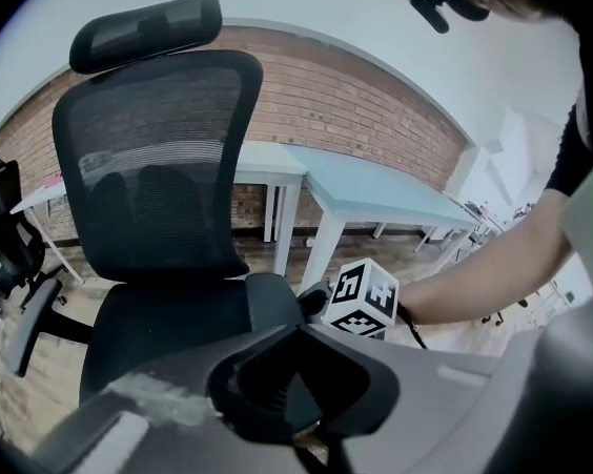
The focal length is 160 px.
**Could you estimate how far the point at (376, 152) is from the camera? I need it in inches.**
44.0 inches

**Which is closest to the camera between the chair @ (160, 180) and the point at (341, 184)?**
The chair @ (160, 180)

**Estimate the camera's range to the point at (254, 241). I need it in inches.**
51.9 inches

**does the camera sit more than 20 inches from the point at (160, 167)**
Nope

